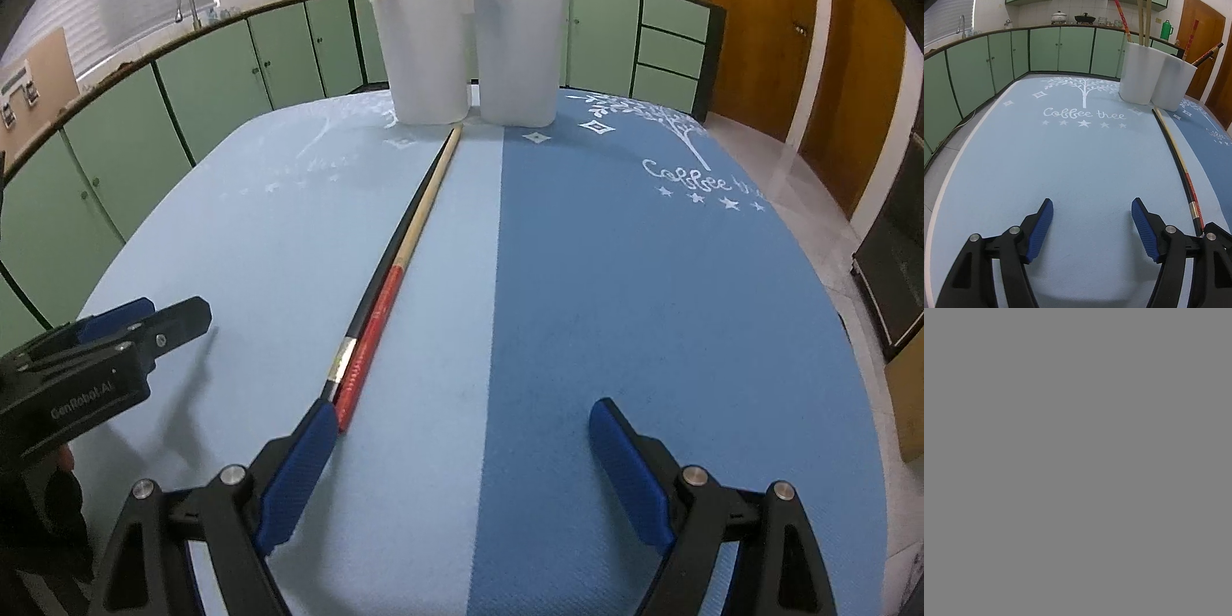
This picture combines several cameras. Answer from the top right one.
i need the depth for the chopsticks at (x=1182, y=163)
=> It's 0.161 m away.
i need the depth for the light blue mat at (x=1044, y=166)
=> It's 0.155 m away.
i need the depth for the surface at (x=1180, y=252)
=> It's 0.048 m away.
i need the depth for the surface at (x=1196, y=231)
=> It's 0.100 m away.
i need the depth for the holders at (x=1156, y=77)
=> It's 0.227 m away.
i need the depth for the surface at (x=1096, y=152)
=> It's 0.173 m away.
